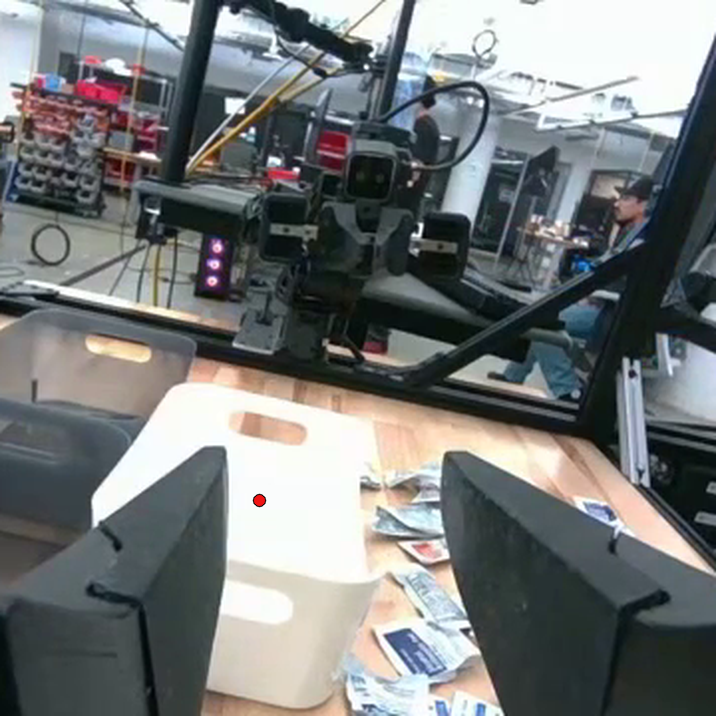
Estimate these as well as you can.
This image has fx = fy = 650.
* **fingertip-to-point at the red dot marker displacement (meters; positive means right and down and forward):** [-0.024, +0.150, +0.235]
